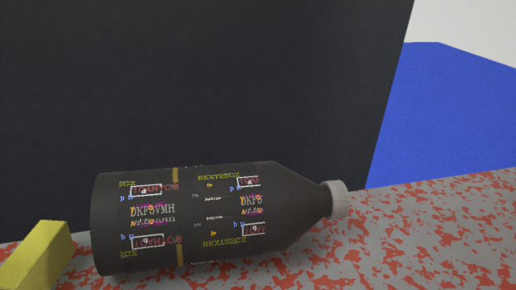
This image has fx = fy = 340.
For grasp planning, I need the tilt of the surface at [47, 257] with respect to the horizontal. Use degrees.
90 deg.
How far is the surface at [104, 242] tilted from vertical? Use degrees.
23 deg.
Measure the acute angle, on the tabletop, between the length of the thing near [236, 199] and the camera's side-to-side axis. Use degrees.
13 deg.
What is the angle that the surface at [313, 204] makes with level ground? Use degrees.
59 deg.
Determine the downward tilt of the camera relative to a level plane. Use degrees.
30 deg.
